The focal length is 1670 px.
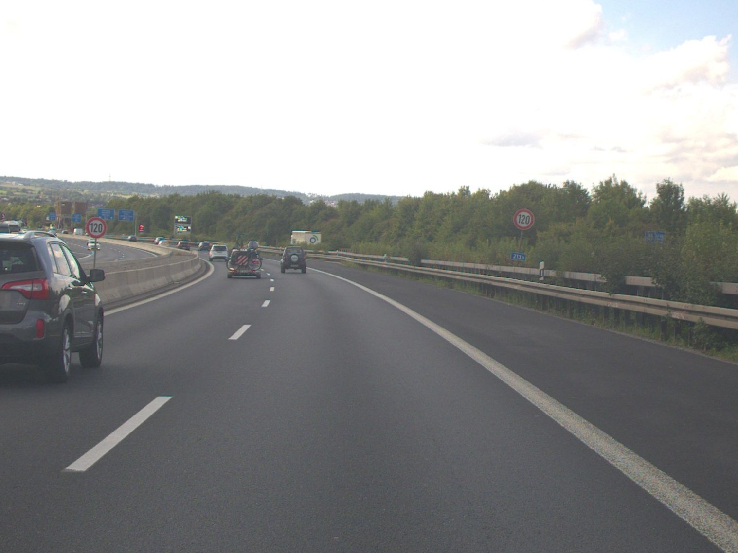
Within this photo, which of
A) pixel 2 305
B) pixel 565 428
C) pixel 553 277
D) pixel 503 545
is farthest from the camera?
pixel 553 277

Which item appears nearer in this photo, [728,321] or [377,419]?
[377,419]

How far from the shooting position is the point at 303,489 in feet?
35.5

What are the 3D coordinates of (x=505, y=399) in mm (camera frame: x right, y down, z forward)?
(1448, 1293, 17683)

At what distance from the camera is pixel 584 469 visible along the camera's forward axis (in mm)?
12044

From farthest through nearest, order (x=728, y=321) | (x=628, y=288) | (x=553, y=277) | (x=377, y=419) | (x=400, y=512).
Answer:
(x=553, y=277)
(x=628, y=288)
(x=728, y=321)
(x=377, y=419)
(x=400, y=512)

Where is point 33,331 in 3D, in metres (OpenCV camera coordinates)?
(-3.31, 0.54, 16.46)

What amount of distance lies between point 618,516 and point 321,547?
2.07m

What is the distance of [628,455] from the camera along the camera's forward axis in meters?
12.9

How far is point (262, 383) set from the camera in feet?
64.7

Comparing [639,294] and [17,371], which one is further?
[639,294]

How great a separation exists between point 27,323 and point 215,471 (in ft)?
18.2

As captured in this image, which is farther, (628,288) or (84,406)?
(628,288)

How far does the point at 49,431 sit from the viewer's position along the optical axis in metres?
14.4

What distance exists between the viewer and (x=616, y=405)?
17219 mm

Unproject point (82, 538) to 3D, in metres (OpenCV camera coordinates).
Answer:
(-1.53, 1.39, 8.89)

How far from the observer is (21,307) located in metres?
16.7

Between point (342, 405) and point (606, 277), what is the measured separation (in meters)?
25.7

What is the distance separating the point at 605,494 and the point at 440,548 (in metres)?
2.42

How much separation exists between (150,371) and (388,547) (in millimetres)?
12769

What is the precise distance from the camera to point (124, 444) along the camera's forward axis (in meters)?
13.2

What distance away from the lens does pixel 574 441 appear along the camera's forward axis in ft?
45.1

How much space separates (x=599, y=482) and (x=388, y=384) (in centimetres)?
841
